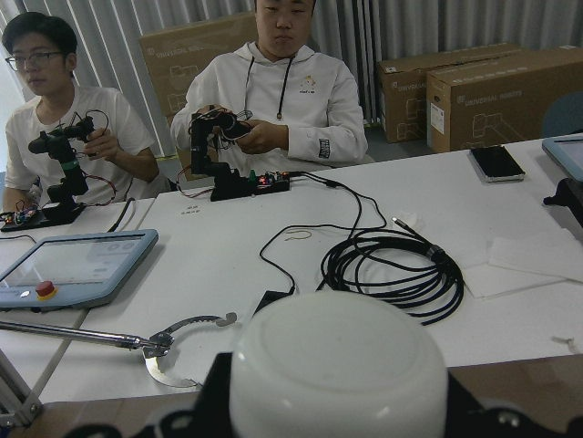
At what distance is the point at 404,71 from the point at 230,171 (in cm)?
204.0

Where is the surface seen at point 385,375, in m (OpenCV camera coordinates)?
(0.022, 0.039, 0.104)

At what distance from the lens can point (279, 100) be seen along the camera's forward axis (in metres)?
1.312

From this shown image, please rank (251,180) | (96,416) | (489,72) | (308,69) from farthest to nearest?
(489,72) → (308,69) → (251,180) → (96,416)

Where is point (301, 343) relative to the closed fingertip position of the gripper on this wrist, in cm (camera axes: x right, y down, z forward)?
(-1.0, -2.5, -4.4)

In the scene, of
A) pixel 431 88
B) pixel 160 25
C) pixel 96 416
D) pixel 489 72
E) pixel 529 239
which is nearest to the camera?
pixel 96 416

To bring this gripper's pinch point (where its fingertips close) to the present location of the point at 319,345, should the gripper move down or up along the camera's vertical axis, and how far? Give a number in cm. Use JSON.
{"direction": "up", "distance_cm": 2.5}

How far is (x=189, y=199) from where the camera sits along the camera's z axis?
1069 millimetres

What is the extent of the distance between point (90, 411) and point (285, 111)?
101.9cm

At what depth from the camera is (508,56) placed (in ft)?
8.581

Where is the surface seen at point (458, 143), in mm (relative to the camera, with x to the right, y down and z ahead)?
(946, -425, 2460)

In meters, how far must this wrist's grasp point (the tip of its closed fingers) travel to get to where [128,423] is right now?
0.387

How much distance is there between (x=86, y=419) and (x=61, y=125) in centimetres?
116.7

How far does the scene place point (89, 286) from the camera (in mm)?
759

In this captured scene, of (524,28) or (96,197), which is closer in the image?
(96,197)

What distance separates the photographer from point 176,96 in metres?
2.679

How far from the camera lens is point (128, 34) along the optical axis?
2.934 metres

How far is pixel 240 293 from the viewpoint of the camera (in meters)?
0.727

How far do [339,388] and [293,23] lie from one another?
1.291 meters

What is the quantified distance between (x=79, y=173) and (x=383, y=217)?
0.757m

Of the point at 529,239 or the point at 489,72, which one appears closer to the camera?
the point at 529,239

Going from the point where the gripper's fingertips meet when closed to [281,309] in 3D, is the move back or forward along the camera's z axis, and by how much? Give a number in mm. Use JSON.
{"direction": "back", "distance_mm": 30}

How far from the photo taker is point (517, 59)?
252.2 cm

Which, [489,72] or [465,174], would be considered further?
[489,72]

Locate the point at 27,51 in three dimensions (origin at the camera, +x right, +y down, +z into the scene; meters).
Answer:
(-0.778, -0.478, 1.212)

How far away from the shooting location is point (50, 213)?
1064mm

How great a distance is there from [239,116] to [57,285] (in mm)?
748
